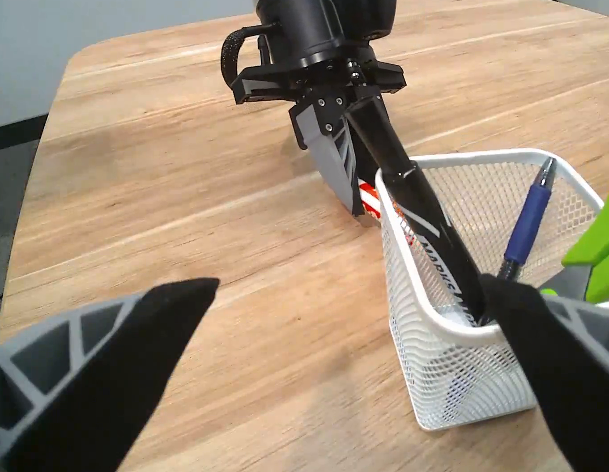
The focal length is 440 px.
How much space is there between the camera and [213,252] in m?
0.32

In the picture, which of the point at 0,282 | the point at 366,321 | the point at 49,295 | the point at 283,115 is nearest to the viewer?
the point at 366,321

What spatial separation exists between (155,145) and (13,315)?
0.20m

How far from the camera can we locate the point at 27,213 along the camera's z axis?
0.35 metres

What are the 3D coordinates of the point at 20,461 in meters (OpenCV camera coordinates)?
(-0.040, 0.033, 0.060)

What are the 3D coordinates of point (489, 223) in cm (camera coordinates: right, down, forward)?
(9.6, -0.5, 22.0)

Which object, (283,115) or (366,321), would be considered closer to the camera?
(366,321)

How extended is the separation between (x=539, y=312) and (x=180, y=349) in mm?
79

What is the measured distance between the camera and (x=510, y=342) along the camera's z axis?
9.7 centimetres

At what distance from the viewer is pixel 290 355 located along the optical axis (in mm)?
255

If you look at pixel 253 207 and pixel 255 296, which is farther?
pixel 253 207

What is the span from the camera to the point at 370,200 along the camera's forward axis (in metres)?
0.30

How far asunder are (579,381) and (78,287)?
0.30 meters

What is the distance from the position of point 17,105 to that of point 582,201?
216.2 cm

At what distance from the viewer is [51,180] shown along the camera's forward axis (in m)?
0.39

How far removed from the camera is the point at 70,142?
0.43m

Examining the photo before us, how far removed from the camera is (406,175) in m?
0.18
